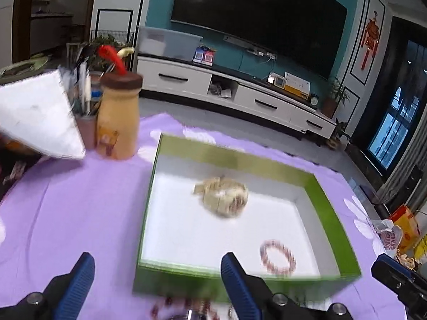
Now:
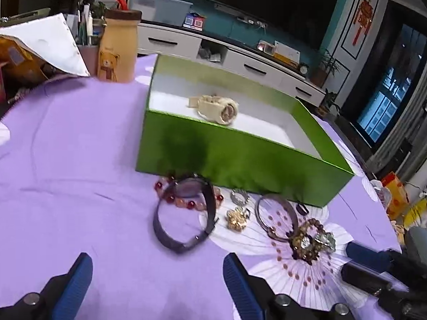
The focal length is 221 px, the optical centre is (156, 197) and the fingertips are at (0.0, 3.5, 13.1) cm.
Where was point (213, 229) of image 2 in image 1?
out of view
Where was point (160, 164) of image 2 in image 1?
[157, 286]
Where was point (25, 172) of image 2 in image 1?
[22, 286]
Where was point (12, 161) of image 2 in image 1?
[8, 271]
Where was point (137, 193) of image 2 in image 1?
out of view
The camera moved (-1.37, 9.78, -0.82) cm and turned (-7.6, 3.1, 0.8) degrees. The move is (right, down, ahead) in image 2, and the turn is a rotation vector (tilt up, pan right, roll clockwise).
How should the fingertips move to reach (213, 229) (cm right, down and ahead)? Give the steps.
Match in image 1: out of view, so can't triangulate
Depth ≈ 18.0 cm
Right of the camera = (x − centre x) × depth / focal length = (213 − 156) × 18.0 / 221 = 4.6 cm
Down from the camera = (y − centre y) × depth / focal length = (229 − 197) × 18.0 / 221 = 2.6 cm
Offset = (right, down, depth) − fingertips = (4.6, 2.6, 18.0) − (0.0, 3.5, 13.1) = (4.6, -0.9, 4.9) cm
If I closed now, would that point be between the fingertips? no
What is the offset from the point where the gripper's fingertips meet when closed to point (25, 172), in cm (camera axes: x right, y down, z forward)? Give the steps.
Match in image 1: (22, 286)
Lens distortion: too large to triangulate
Depth ≈ 19.6 cm
Right of the camera ≈ -13.4 cm
Down from the camera ≈ -2.5 cm
Offset = (right, down, depth) − fingertips = (-13.4, -2.5, 19.6) − (0.0, 3.5, 13.1) = (-13.4, -6.0, 6.5) cm
If I closed now, would that point be between the fingertips? no
